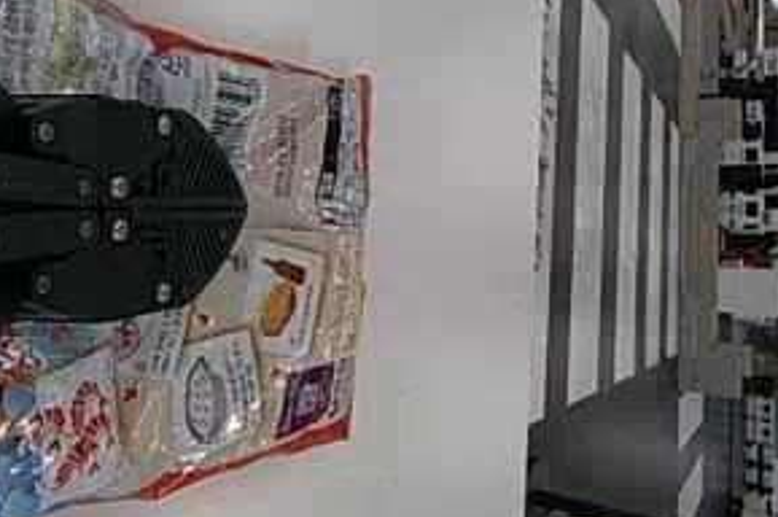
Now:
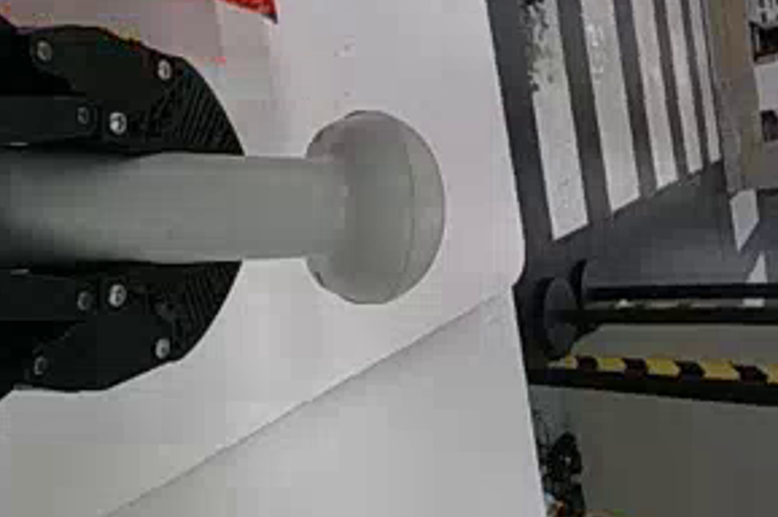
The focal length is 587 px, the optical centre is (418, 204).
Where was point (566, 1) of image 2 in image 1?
[563, 192]
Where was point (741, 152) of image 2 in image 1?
[696, 350]
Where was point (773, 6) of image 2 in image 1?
[742, 216]
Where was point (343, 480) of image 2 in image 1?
out of view
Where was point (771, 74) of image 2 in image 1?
[732, 278]
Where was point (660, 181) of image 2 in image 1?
[618, 375]
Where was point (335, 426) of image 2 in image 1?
out of view
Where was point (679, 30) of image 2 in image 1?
[657, 226]
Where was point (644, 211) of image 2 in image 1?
[599, 404]
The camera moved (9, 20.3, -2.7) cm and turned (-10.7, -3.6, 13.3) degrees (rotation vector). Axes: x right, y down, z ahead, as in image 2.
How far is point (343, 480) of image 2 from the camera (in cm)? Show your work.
Match in image 1: out of view, so can't triangulate
Depth ≈ 41.5 cm
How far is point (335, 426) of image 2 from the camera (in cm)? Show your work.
Match in image 1: out of view, so can't triangulate
Depth ≈ 41.5 cm
